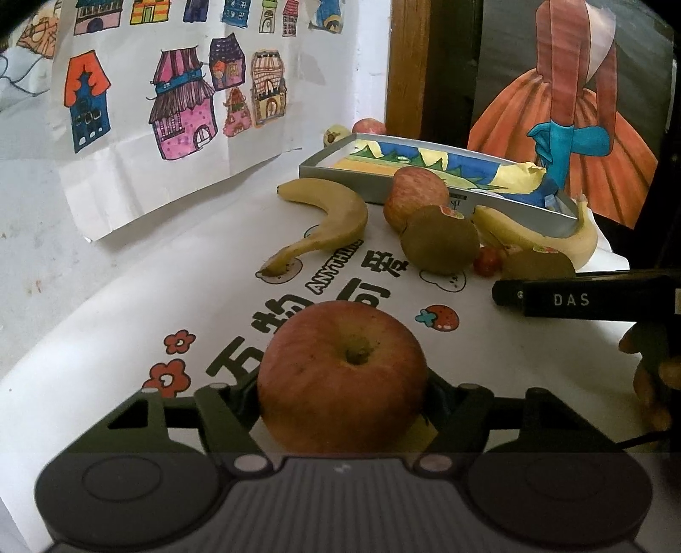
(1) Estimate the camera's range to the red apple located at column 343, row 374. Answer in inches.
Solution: About 4.1 inches.
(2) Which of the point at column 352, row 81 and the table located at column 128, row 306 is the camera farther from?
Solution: The point at column 352, row 81.
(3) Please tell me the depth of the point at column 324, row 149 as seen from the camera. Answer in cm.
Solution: About 42.1 centimeters.
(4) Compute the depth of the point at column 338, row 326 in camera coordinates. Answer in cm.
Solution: About 12.1 centimeters.
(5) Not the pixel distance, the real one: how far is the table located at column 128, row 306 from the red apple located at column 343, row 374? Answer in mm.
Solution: About 193 millimeters.
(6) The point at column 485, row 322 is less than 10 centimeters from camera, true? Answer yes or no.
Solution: No.
